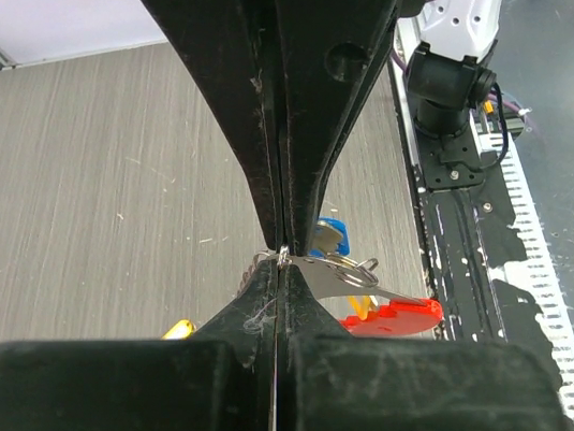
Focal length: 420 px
**please estimate depth for the point at (572, 343)
A: 1.121 m
B: 0.426 m
C: 0.691 m**
B

**Tell me the distance from the camera to the point at (136, 86).
A: 0.307 m
B: 1.027 m
C: 0.459 m
D: 0.687 m**
D

**Which is the closer of the two, the point at (115, 283) or the point at (203, 41)?
A: the point at (115, 283)
B: the point at (203, 41)**
B

**Is the point at (394, 5) or is the point at (500, 291) the farther one from the camera?
A: the point at (394, 5)
B: the point at (500, 291)**
B

**Depth reading at the point at (38, 15)?
A: 0.725 m
B: 0.438 m**
A

